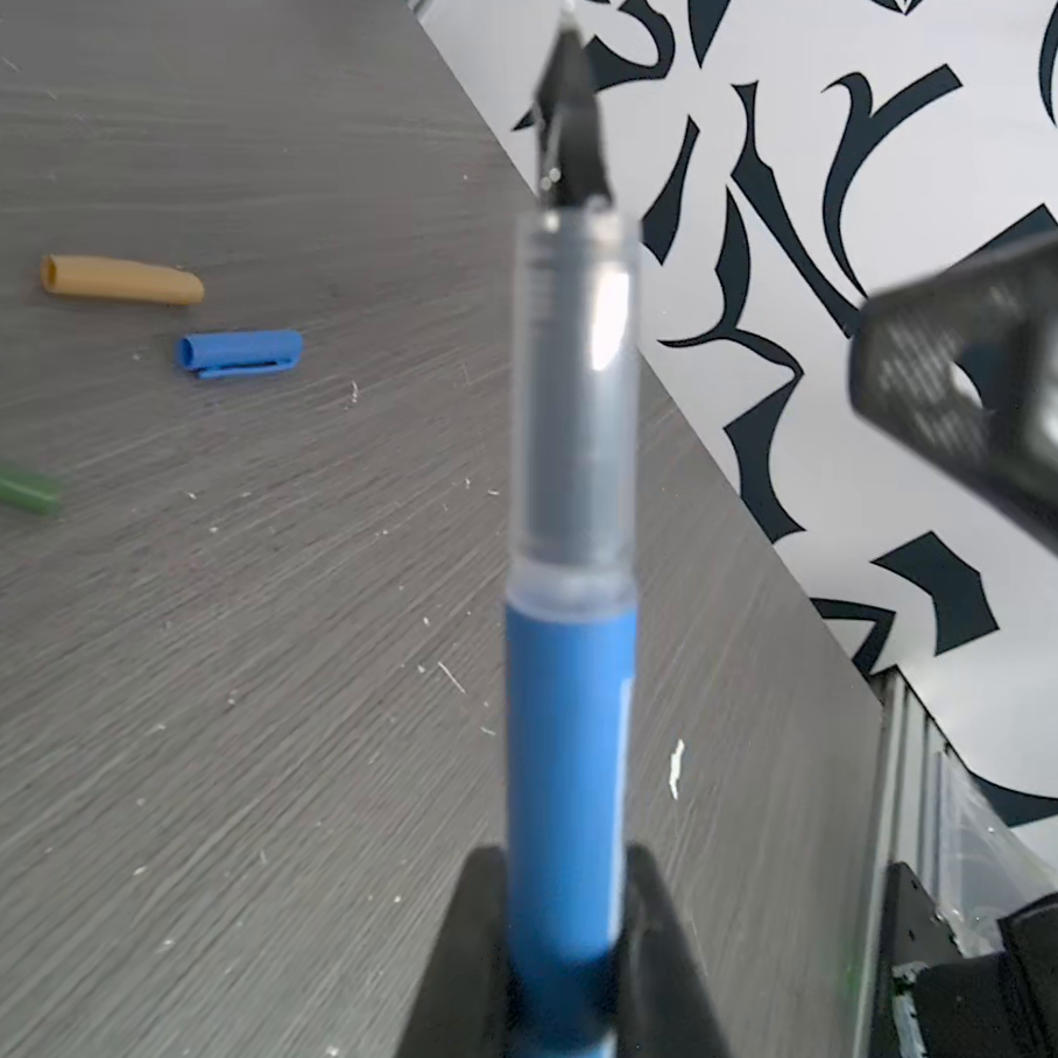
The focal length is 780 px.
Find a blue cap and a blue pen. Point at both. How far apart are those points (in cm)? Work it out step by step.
Blue cap: at (210, 353), depth: about 31.4 cm
Blue pen: at (559, 853), depth: about 6.2 cm
Difference in the image plane: about 15.4 cm
Depth difference = 31.4 - 6.2 = 25.2 cm
Distance = sqrt(difference in the image plane^2 + depth difference^2) = sqrt(15.4^2 + 25.2^2) = 29.5 cm
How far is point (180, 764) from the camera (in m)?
0.239
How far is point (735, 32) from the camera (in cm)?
62.7
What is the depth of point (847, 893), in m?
0.470
